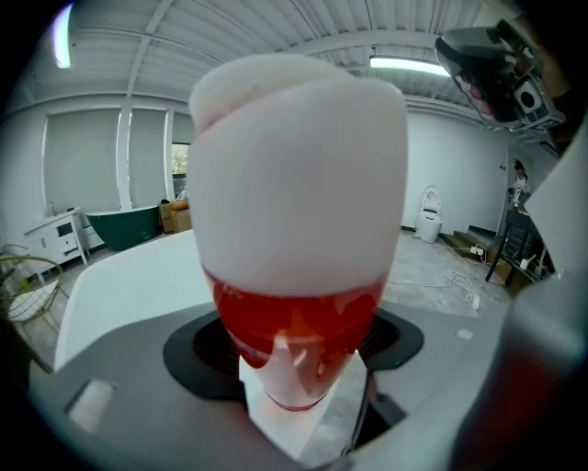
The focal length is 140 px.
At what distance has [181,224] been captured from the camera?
162.9 centimetres

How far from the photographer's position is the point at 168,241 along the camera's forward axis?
1.433ft

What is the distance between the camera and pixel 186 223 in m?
1.679

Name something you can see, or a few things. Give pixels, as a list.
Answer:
- bottle (297, 275)
